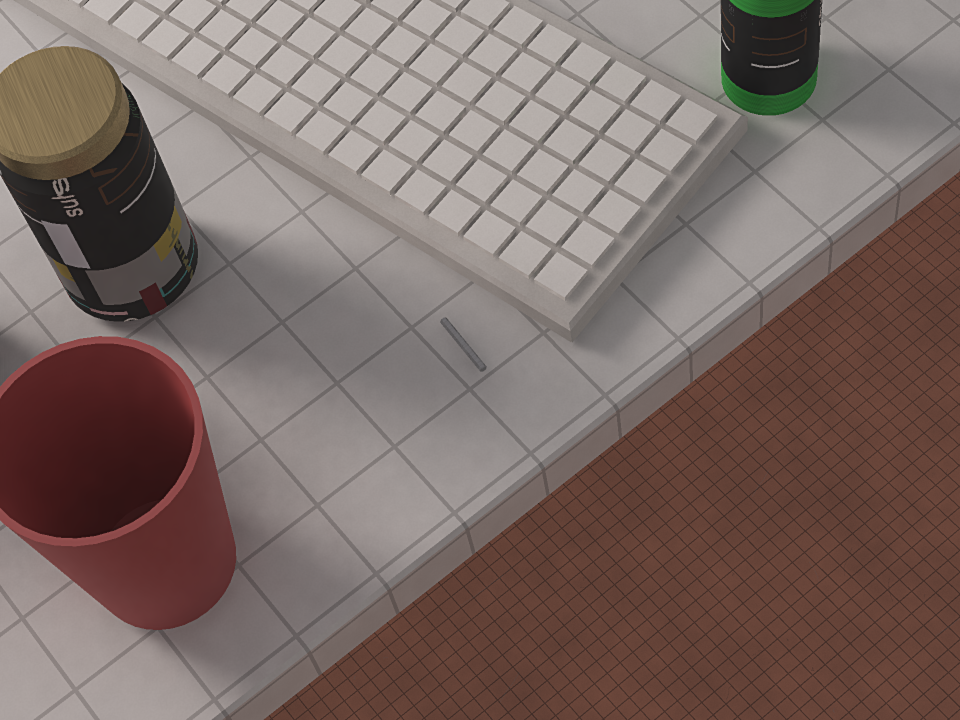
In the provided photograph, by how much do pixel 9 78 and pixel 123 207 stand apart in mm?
66

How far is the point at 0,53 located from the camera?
0.941 meters

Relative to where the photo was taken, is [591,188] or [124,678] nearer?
[124,678]

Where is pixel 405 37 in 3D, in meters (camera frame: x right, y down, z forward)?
(-0.034, -0.146, 0.898)

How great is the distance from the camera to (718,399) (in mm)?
1741

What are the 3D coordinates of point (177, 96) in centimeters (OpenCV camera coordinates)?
(-13.9, -12.1, 90.9)

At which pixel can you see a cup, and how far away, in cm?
[108,470], 78.5 cm

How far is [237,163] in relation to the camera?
2.935 ft

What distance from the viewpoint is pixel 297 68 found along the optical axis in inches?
35.26

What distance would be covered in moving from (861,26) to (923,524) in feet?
2.775

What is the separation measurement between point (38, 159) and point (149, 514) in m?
0.155

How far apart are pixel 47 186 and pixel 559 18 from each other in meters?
0.257

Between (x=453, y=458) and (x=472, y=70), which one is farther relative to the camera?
(x=472, y=70)

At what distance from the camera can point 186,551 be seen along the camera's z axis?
0.730 m

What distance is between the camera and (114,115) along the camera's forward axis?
0.760m

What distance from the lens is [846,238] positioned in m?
0.851

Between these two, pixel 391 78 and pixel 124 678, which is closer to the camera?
pixel 124 678

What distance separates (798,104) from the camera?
87.4 cm
